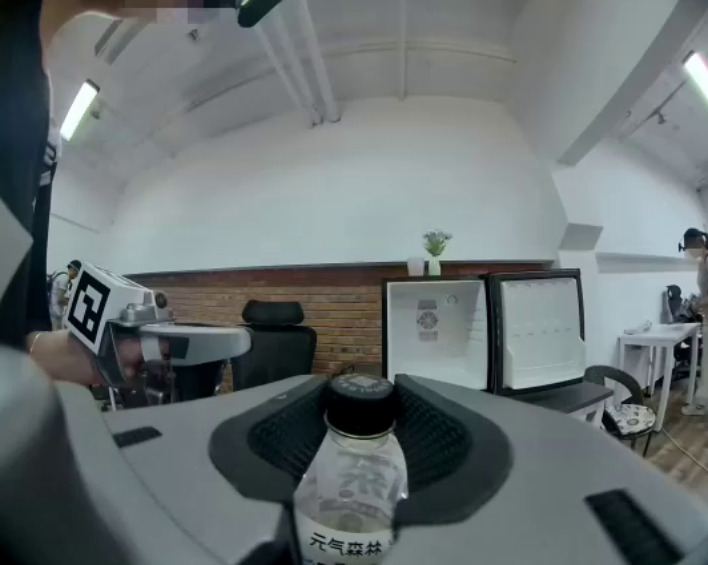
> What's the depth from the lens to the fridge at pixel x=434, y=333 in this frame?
0.90 m
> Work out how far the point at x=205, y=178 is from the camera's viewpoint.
1.75 m
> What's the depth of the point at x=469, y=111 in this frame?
1.35 m
